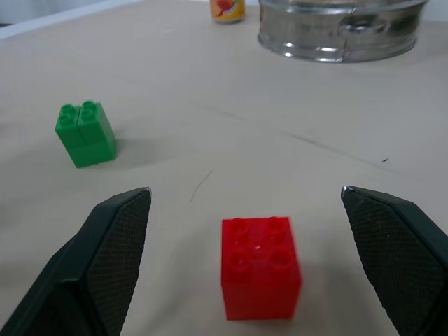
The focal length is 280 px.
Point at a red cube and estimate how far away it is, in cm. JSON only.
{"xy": [260, 269], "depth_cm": 10.4}
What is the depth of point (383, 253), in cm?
7.6
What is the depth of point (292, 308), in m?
0.11
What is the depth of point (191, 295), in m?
0.13
